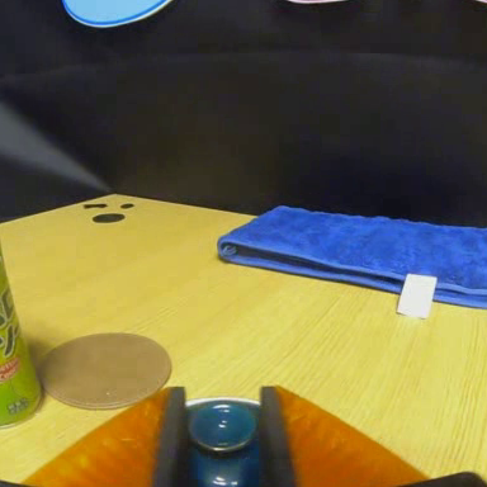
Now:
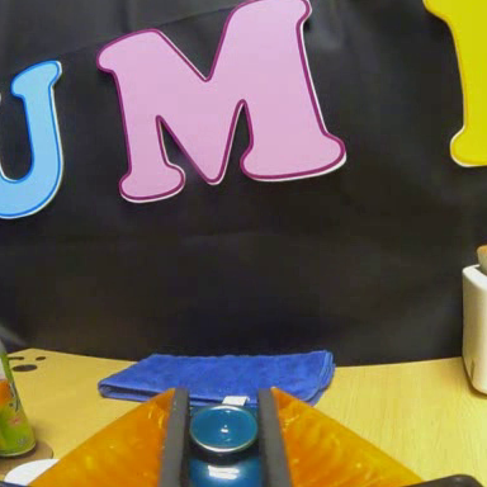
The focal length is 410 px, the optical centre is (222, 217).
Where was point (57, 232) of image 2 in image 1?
[176, 42]
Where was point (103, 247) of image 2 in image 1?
[240, 64]
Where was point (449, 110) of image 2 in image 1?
out of view
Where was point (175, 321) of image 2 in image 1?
[324, 167]
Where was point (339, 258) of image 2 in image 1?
out of view
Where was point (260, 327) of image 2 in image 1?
[435, 188]
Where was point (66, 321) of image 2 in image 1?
[170, 160]
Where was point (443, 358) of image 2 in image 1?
out of view
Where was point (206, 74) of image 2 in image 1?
out of view
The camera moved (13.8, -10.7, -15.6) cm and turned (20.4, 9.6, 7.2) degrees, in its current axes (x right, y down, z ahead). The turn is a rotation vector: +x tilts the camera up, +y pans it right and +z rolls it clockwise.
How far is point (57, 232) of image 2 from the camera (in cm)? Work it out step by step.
In image 1: (176, 42)
Lens distortion: too large to triangulate
Depth ≈ 80.7 cm
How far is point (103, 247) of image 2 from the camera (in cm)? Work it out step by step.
In image 1: (240, 64)
Lens distortion: too large to triangulate
Depth ≈ 77.2 cm
